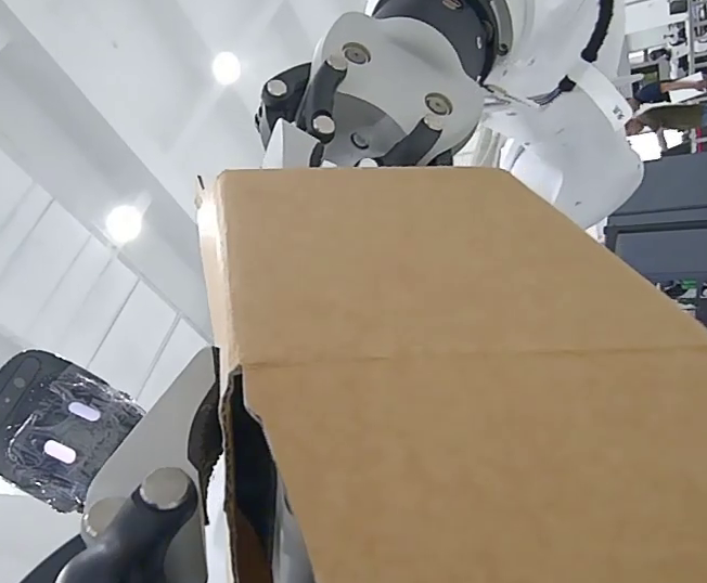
Q: Next: pixel (x=225, y=100) or pixel (x=60, y=362), which is closer to the camera?
A: pixel (x=60, y=362)
Q: Along the viewing direction, how far away is pixel (x=35, y=80)?
A: 355.6 cm
Q: Could you estimate how far pixel (x=343, y=366) is from the camera?
A: 8.9 cm
Q: depth from camera for pixel (x=519, y=37)
A: 25.5 cm
